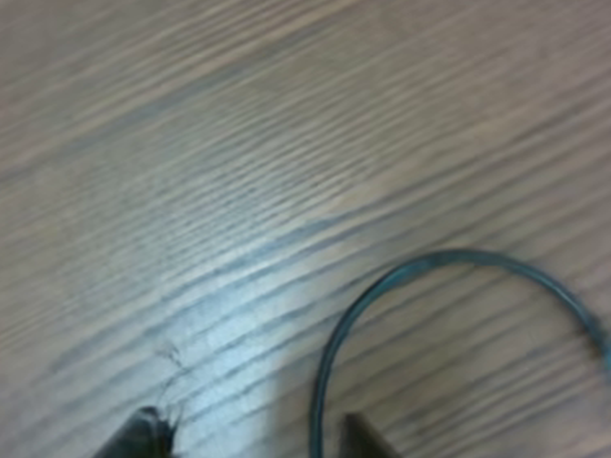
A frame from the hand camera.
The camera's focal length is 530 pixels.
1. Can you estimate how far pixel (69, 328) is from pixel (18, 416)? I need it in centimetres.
4 centimetres or so.
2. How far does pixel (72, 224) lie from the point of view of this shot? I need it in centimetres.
It's roughly 23 centimetres from the lens.
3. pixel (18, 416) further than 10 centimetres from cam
yes
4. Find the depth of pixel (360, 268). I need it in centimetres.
Depth: 23 centimetres.
